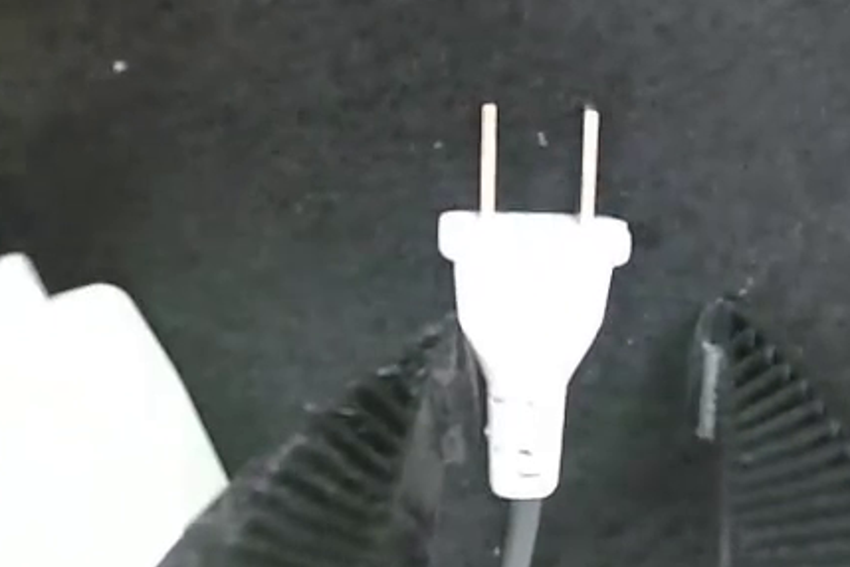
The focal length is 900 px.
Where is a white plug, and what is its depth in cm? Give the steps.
Pixel: (531, 268)
Endpoints: (458, 313), (609, 281)
Size in pixels = √((609 - 458)² + (313 - 281)²) = 154 px
Physical size ≈ 2.0 cm
Distance = focal length · physical size / size in pixels = 900 · 2.0 / 154 = 11.7 cm
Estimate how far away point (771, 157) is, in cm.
11.9
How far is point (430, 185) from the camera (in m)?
0.119
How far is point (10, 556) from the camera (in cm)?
11.4
